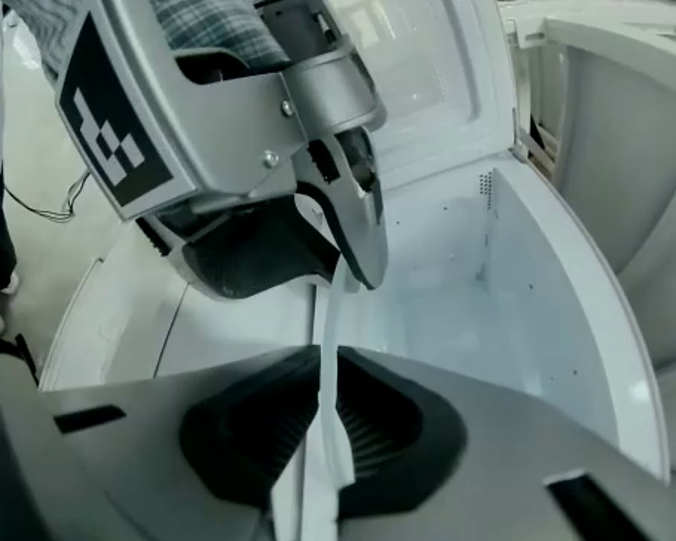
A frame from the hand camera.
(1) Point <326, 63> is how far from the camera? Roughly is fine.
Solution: 7 cm
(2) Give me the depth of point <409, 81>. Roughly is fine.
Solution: 15 cm
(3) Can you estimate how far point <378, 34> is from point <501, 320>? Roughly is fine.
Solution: 41 cm
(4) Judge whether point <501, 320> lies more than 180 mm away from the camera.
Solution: Yes
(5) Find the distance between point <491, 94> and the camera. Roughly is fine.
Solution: 14 cm
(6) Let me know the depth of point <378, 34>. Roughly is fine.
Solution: 12 cm
